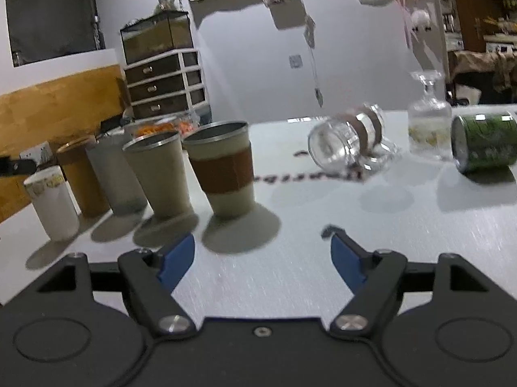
How wide is the brown-sleeved cup at pixel 219,149 from the gripper's point of view, in centimeters?
Approximately 6.8 cm.
how far away is the white paper cup at pixel 46,187 from the camera in this shot
Measure in centimeters.
Approximately 33.3 cm.
Can you estimate how far the white paper cup at pixel 46,187 is from the brown-sleeved cup at pixel 219,149, in centimeters?
Approximately 25.6 cm.
How much does the brown-sleeved cup at pixel 219,149 measure along its longest side, in centimeters?
Approximately 12.2 cm.
